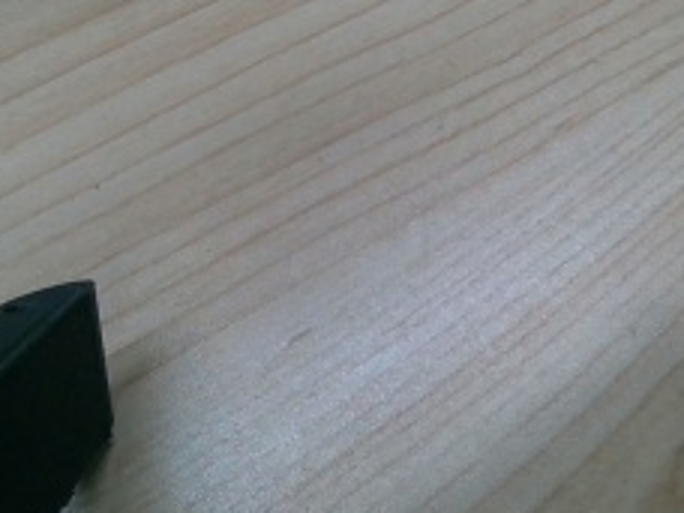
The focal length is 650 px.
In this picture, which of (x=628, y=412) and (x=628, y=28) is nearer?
(x=628, y=412)

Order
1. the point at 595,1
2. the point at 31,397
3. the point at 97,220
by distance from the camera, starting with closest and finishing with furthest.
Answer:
the point at 31,397 < the point at 97,220 < the point at 595,1

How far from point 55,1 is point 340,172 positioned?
8.9 centimetres

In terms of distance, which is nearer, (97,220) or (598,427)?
(598,427)

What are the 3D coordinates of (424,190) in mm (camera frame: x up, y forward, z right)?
(14, 137, 17)

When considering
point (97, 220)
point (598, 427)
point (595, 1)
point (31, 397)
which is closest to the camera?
point (31, 397)

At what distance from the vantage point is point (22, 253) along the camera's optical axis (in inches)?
5.20

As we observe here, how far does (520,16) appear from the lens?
0.525 ft

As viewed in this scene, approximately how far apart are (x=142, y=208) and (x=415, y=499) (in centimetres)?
7.9

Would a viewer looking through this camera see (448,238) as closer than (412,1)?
Yes

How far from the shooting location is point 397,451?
0.371ft

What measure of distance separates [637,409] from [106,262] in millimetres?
105

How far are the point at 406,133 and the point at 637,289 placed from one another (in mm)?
58

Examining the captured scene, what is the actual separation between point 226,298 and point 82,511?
0.04m

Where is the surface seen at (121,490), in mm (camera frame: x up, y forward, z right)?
(-40, 110, -37)

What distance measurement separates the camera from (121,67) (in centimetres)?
15.4

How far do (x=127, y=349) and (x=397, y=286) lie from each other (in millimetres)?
53

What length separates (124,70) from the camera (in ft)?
0.50

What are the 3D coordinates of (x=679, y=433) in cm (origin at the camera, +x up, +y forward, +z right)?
(-3.1, 11.4, 6.0)

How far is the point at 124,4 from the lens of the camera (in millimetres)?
163

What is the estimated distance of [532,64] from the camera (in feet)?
0.50

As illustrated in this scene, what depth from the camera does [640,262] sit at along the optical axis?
5.10 inches

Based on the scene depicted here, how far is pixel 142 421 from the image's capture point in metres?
0.12
